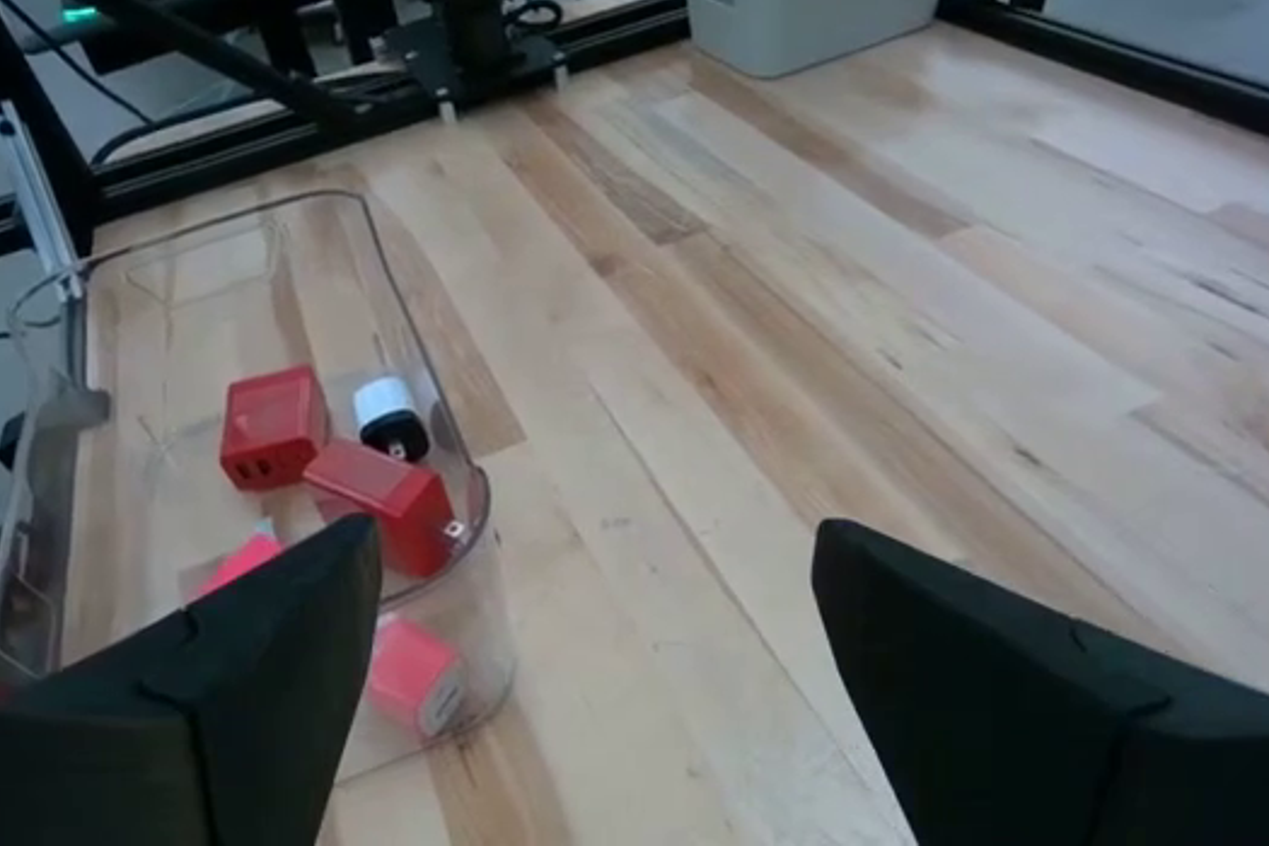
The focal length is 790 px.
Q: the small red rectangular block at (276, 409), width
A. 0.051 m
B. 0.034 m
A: A
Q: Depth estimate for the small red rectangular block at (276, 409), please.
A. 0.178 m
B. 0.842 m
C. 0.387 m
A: C
